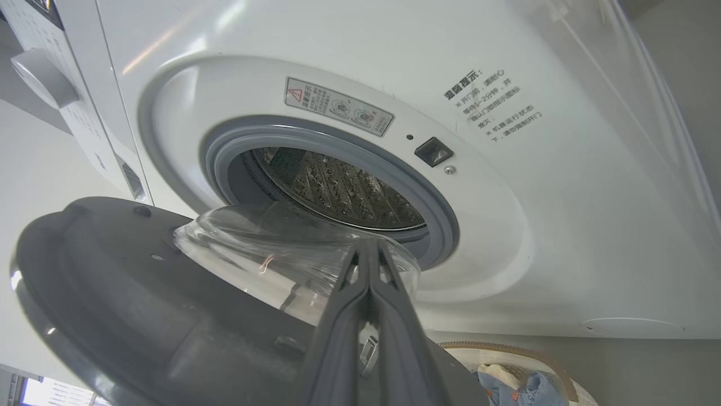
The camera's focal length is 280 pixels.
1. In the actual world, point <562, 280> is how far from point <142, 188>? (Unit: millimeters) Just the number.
530
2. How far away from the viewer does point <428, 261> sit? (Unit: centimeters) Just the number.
34.1
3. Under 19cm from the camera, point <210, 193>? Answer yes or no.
no
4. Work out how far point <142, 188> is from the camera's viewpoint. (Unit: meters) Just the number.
0.399
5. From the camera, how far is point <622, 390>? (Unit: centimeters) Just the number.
35.4
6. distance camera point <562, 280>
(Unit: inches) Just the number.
9.7
